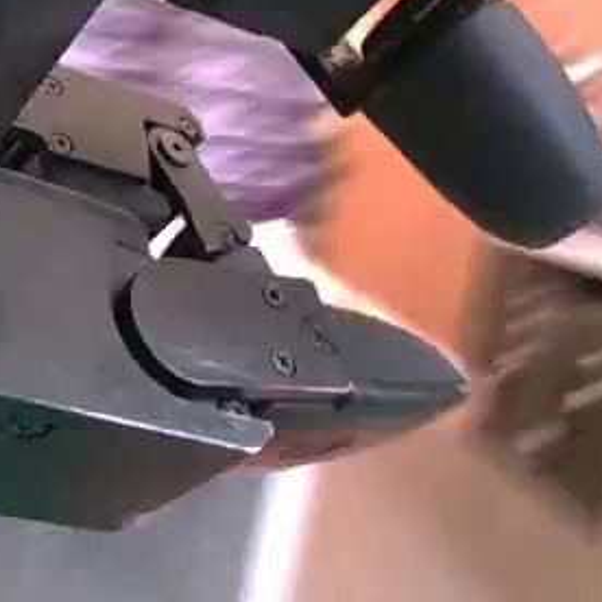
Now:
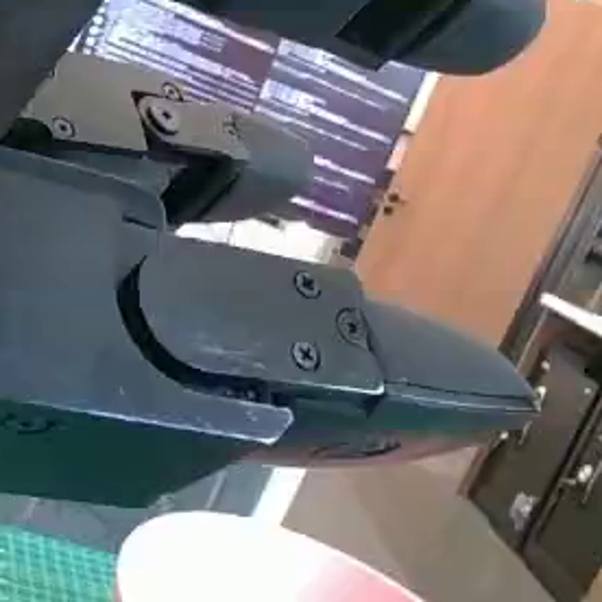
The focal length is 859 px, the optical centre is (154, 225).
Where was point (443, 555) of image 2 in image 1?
[456, 512]
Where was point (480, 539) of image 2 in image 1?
[488, 486]
